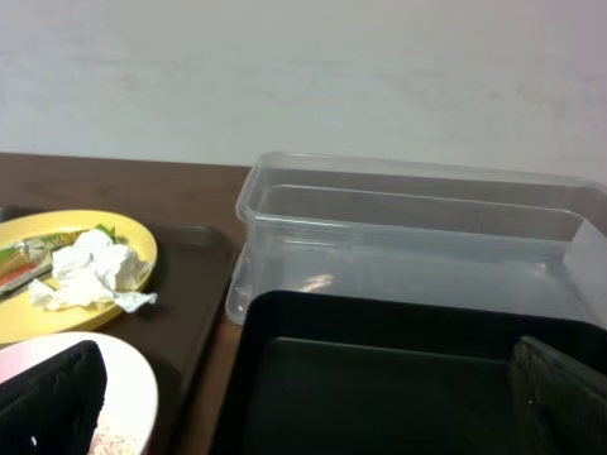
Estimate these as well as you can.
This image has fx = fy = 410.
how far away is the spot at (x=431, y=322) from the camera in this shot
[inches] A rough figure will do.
roughly 12 inches

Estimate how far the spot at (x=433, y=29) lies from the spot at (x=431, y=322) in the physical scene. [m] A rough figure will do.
roughly 0.40 meters

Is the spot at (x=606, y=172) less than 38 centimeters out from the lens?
no

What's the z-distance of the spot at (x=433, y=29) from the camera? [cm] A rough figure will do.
roughly 53 centimeters

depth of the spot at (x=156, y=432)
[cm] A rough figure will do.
roughly 25 centimeters

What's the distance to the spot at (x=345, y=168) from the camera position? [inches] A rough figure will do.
roughly 16 inches

